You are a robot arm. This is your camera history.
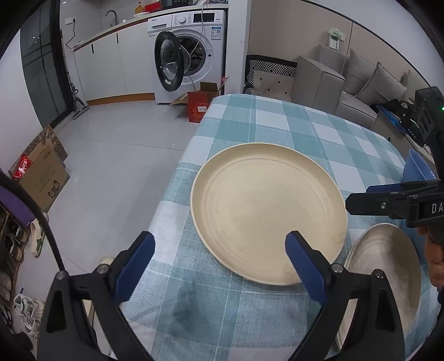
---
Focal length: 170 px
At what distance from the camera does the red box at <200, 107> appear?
105.8cm, roughly.
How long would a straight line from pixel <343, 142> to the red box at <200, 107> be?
94.8cm
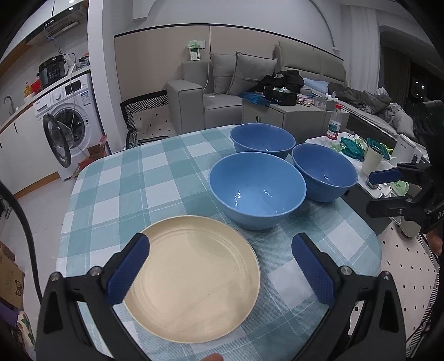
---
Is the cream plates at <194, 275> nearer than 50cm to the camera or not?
yes
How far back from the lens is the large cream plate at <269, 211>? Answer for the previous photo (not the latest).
Roughly 20.2cm from the viewpoint.
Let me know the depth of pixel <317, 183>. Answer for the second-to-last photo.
Approximately 22.3cm.
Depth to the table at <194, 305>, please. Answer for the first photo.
It's roughly 13.3cm from the lens.
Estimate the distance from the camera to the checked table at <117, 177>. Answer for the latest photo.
Estimated at 42.9cm.
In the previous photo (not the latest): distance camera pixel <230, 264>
Its depth is about 14.5cm.
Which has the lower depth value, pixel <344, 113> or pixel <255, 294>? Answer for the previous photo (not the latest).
Going with pixel <255, 294>.
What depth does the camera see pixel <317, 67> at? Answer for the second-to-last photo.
Depth: 80.6cm.
